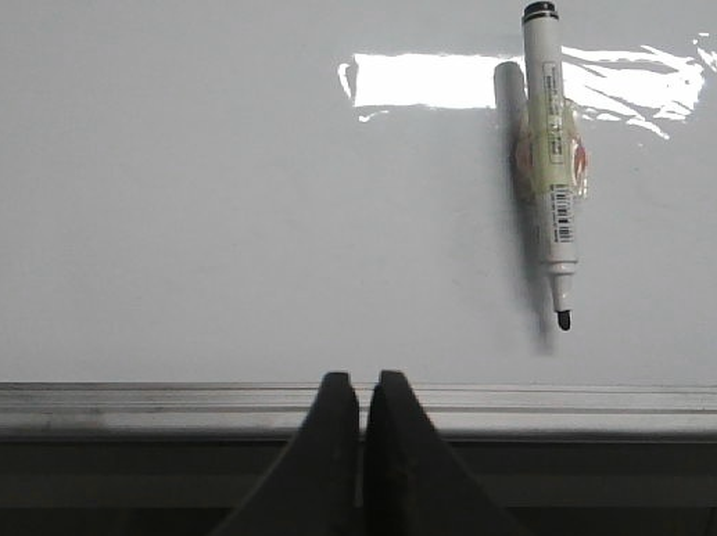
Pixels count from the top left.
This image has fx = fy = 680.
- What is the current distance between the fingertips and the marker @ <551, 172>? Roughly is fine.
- 19 cm
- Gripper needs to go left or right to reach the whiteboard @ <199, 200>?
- Left
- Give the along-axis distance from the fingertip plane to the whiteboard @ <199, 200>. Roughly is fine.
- 18 cm
